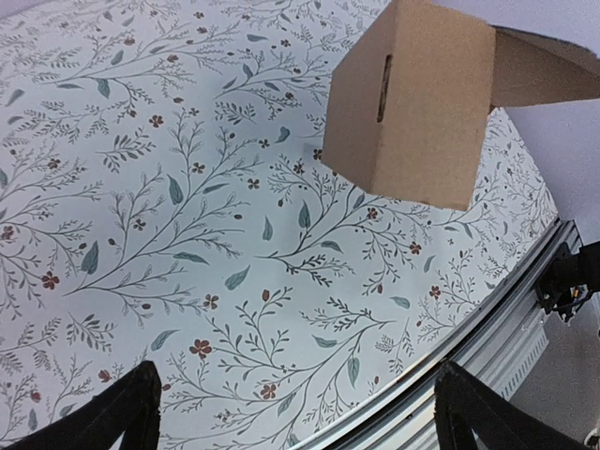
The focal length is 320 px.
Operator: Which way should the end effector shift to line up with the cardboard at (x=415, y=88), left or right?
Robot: Right.
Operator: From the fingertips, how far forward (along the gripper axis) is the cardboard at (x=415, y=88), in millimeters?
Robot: 71 mm.
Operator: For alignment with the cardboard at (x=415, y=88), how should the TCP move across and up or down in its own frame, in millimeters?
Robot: Right by 49 mm, up by 86 mm.
